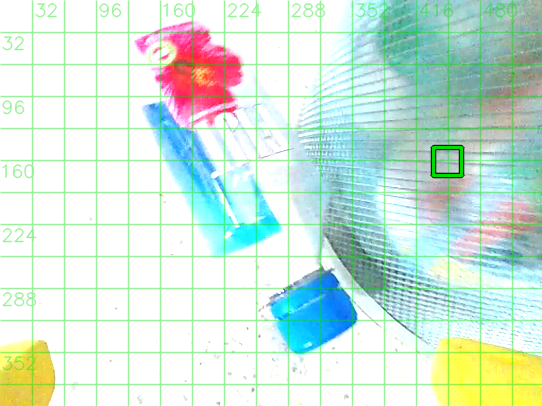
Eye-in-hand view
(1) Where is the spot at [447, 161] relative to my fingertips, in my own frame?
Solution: 6.0 cm to the right, 3.1 cm up and 4.5 cm forward from the fingertips.
